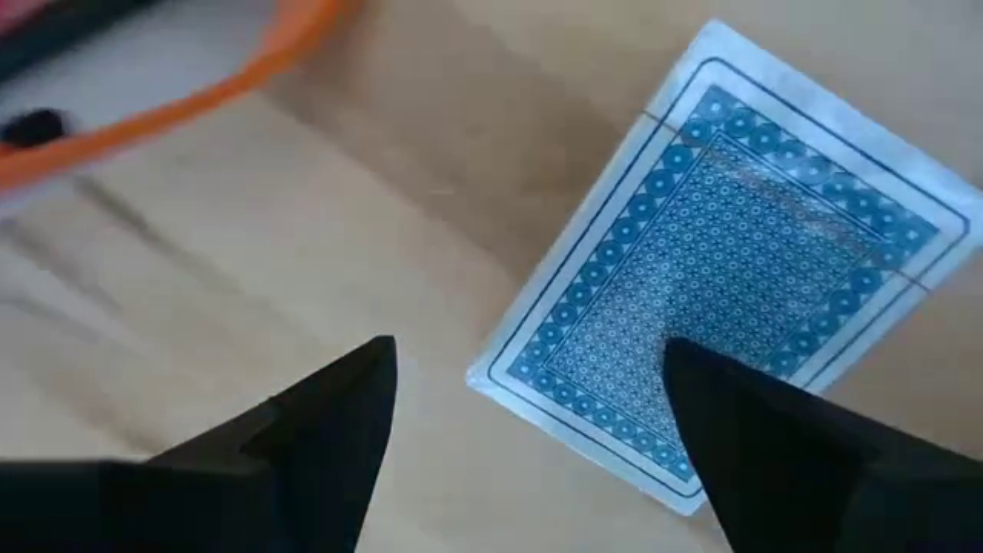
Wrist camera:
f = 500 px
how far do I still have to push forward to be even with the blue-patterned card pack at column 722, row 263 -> Approximately 0.7 in.
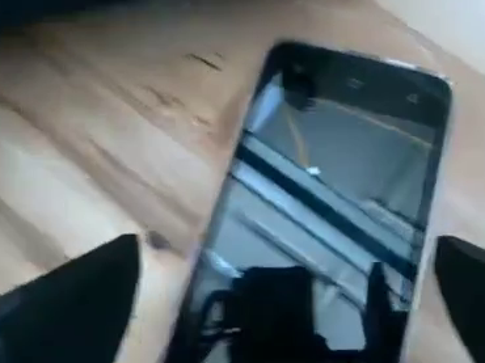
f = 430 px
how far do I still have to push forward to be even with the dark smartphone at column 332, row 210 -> Approximately 2.0 in.
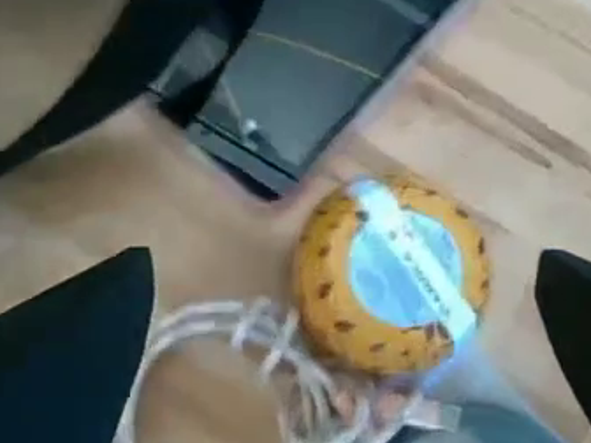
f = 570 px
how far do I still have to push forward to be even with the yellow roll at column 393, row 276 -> Approximately 1.9 in.
